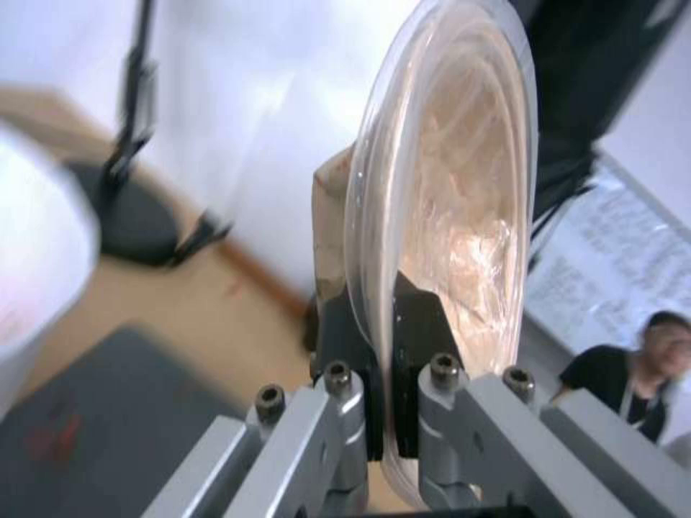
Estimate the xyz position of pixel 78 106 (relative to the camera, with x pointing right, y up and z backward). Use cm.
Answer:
(-40.9, 18.4, -53.3)

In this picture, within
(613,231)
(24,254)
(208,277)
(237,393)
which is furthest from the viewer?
(613,231)

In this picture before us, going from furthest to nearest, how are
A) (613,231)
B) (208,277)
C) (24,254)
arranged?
(613,231) > (208,277) > (24,254)

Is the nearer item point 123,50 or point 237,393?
point 237,393

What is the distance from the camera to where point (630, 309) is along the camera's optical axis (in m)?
2.308

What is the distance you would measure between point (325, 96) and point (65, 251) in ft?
1.190

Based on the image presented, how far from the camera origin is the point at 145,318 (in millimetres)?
375

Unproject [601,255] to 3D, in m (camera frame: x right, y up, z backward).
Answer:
(1.659, 0.047, -2.238)

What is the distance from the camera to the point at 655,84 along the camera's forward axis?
2.120m

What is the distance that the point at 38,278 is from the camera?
221 mm

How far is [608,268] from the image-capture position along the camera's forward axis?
7.394 ft

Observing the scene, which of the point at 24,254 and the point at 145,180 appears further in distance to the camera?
the point at 145,180

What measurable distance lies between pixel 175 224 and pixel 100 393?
254mm

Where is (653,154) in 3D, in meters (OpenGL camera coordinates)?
(1.977, 0.532, -2.214)

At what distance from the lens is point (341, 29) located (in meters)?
0.487

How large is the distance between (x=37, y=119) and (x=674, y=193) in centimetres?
313.7

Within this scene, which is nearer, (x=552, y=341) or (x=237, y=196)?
(x=237, y=196)

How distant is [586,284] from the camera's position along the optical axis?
2288mm

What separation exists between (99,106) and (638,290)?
2907 millimetres

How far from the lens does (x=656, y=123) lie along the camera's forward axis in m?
2.171

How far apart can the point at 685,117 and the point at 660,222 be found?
49.8cm

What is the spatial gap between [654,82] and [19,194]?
9.643ft

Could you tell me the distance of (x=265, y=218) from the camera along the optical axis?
0.544m
